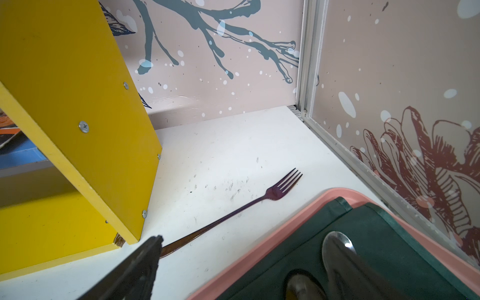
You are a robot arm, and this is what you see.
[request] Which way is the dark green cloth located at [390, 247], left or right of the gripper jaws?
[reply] Right, judging by the image.
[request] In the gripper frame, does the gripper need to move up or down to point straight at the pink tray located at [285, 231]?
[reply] Shift down.
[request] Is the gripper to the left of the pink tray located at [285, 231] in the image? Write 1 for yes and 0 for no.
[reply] 1
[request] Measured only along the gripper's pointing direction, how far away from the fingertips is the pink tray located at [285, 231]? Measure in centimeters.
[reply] 7.6 cm from the fingertips.
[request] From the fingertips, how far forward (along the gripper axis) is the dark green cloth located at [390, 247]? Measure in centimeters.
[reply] Around 5.0 cm to go.
